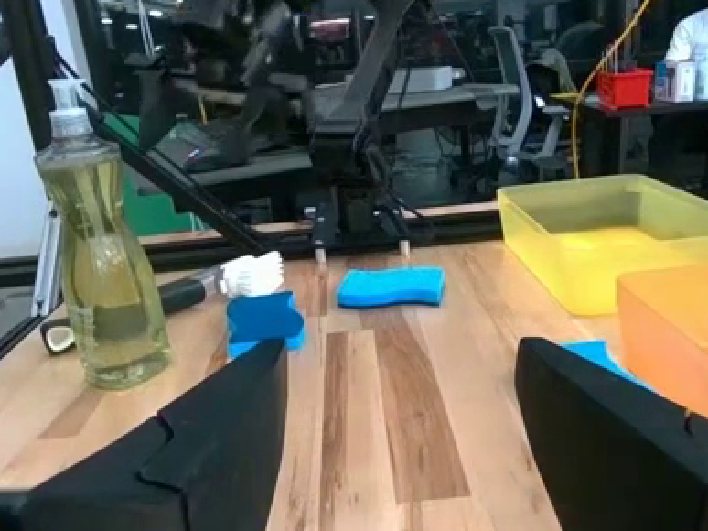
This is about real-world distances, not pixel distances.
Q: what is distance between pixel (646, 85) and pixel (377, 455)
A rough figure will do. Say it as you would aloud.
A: Two hundred twenty-seven centimetres
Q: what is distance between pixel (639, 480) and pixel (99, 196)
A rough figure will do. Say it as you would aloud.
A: Forty-seven centimetres
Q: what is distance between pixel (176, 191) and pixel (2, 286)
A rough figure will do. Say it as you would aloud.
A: Twenty-eight centimetres
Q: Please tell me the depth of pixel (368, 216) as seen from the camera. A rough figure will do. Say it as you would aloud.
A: Seventy-six centimetres
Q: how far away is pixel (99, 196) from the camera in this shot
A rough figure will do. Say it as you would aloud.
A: Forty-six centimetres
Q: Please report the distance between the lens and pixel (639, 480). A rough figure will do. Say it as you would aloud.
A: Seven centimetres
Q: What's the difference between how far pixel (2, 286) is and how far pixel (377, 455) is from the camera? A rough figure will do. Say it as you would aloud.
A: Forty centimetres
